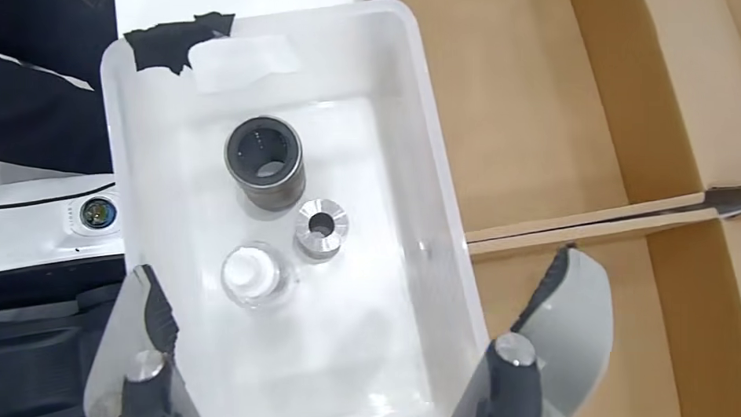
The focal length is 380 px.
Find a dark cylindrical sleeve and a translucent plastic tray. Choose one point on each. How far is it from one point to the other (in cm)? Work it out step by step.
Dark cylindrical sleeve: at (264, 162), depth ~ 28.9 cm
Translucent plastic tray: at (364, 149), depth ~ 32.6 cm
Offset in the image plane ~ 8.1 cm
Depth offset = 32.6 - 28.9 = 3.7 cm
Straight-line distance = sqrt(offset in the image plane**2 + depth offset**2) = sqrt(8.1**2 + 3.7**2) = 8.9 cm
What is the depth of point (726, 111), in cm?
29.7
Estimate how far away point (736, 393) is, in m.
0.26
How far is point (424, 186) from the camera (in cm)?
25.4
